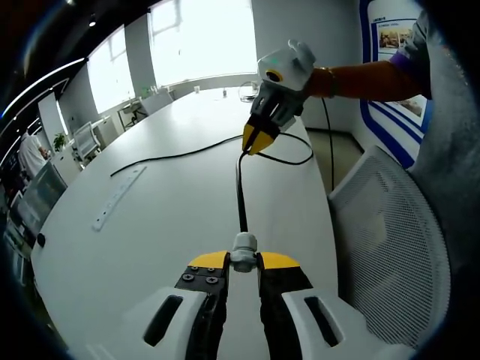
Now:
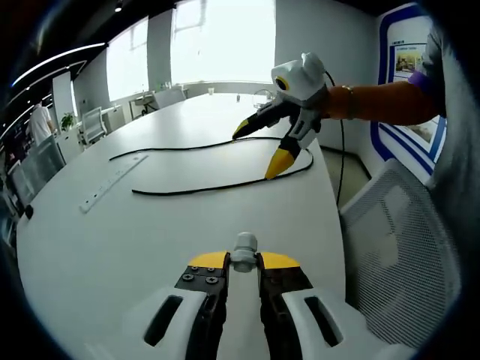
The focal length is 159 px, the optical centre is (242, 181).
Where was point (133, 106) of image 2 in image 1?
[122, 115]
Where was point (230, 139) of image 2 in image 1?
[222, 139]
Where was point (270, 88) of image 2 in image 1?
[254, 78]
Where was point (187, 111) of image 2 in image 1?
[176, 114]
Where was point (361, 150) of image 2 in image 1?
[353, 128]
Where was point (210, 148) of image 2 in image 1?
[204, 150]
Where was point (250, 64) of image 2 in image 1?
[232, 57]
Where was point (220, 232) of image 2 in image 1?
[222, 230]
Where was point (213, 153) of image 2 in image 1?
[207, 156]
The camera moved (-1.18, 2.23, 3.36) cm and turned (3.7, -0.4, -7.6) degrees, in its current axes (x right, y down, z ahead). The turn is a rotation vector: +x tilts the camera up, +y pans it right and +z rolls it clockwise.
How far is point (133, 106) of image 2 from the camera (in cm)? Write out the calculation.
Same point in image 1: (122, 115)
Lens distortion: too large to triangulate
Depth by eye ≈ 261.1 cm
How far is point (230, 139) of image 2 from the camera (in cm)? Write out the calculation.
Same point in image 1: (222, 139)
Lens distortion: small
Without the rotation = (222, 139) rotated by (-3.7, 0.4, 7.6) degrees = (228, 148)
Parallax in y = 148 - 139 = 9 px, too small to triangulate
Depth by eye ≈ 57.2 cm
